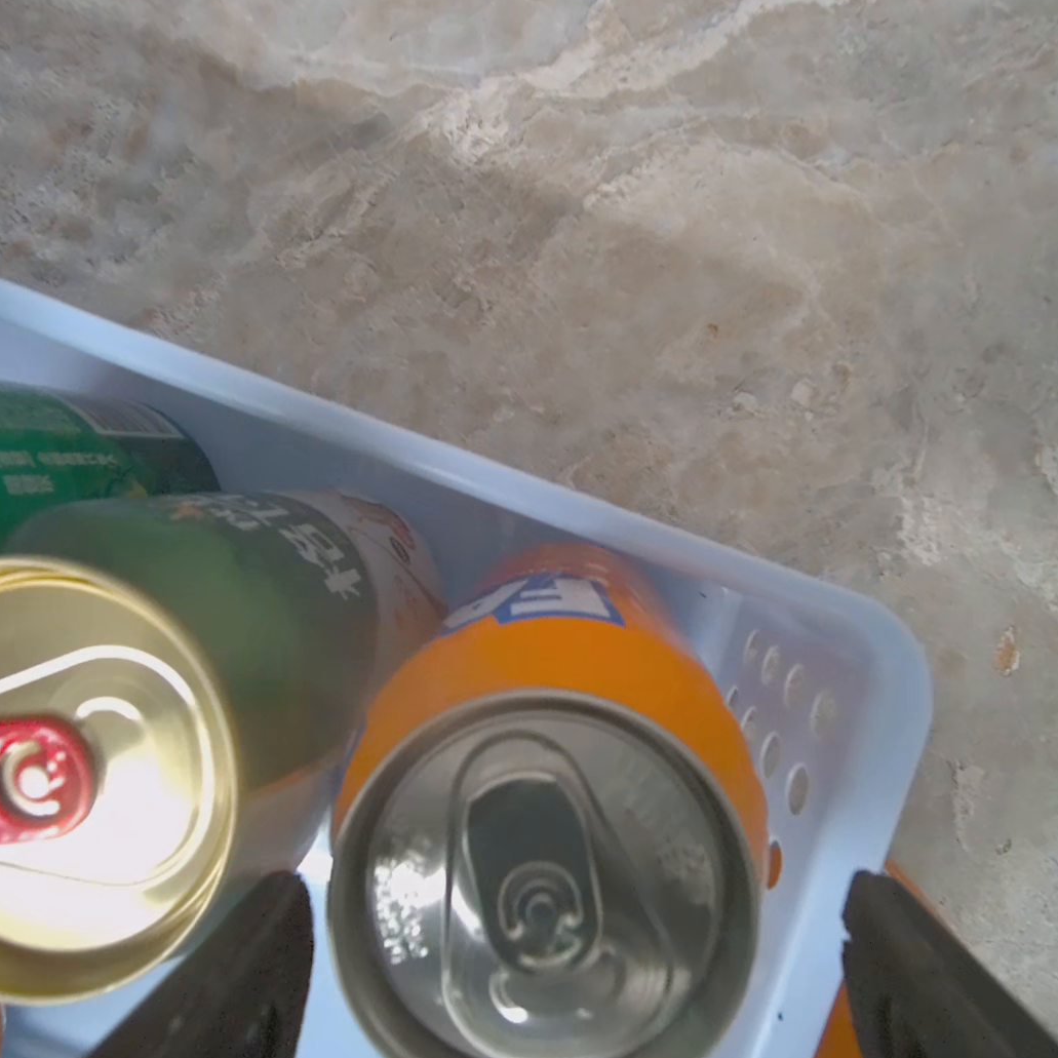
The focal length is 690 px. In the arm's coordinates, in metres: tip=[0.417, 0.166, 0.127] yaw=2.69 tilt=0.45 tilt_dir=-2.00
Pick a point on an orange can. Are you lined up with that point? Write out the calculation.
Orange can: pixel (554, 814)
Spot straight below the gripper: (579, 906)
Offset right in the image: about -0.004 m
Offset up in the image: about 0.015 m
Image right, in the arm's axes = (cos(yaw), sin(yaw)) = (cos(2.69), sin(2.69)) = (-0.900, 0.436)
Image up, in the arm's axes = (-sin(yaw), cos(yaw)) = (-0.436, -0.900)
Move = offset right * image right + offset up * image up = -0.004 * (-0.900, 0.436) + 0.015 * (-0.436, -0.900) = (-0.003, -0.015) m
Target = tip + move = (0.417, 0.166) + (-0.003, -0.015) = (0.414, 0.151) m
Distance to move = sqrt((-0.003)^2 + (-0.015)^2) = 0.015 m
Lined up (within 0.02 m)? 0.015 < 0.02, so yes
